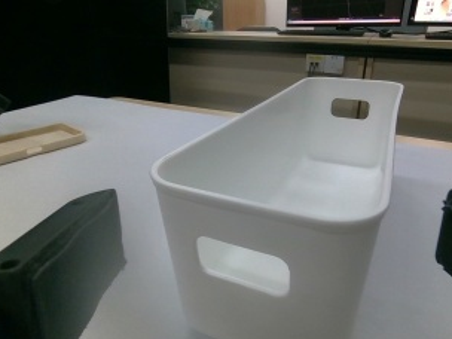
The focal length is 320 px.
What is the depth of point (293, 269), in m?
0.122
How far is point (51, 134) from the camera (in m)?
0.474
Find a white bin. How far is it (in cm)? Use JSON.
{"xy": [272, 189], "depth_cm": 30.0}
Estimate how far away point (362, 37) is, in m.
1.300
